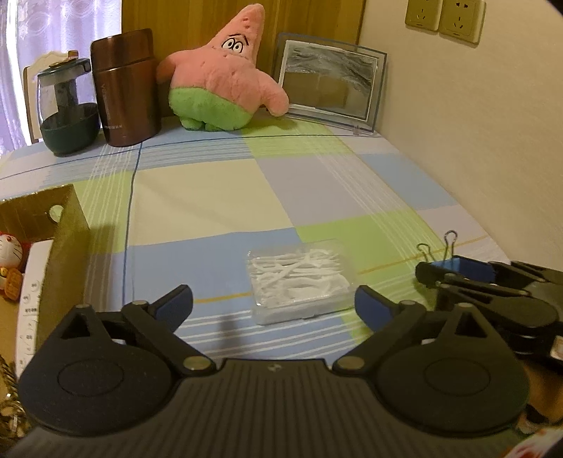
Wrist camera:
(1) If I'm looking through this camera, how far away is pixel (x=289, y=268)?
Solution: 20.1 centimetres.
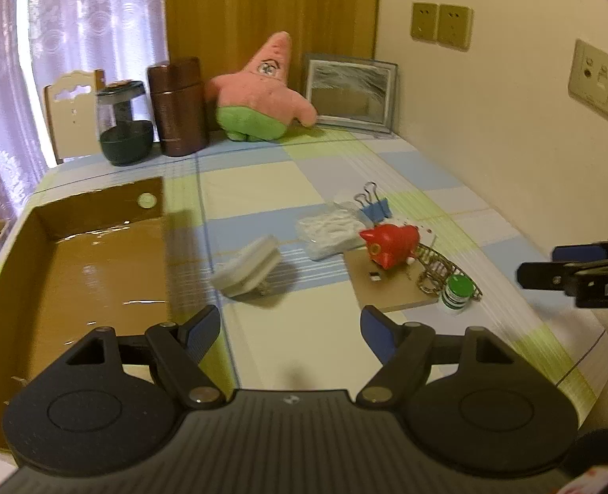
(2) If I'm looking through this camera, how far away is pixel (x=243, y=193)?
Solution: 43.9 centimetres.
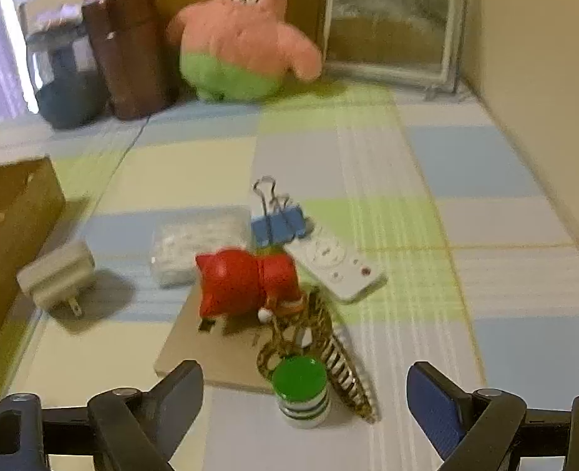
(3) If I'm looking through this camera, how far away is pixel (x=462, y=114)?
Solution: 54.5 centimetres.
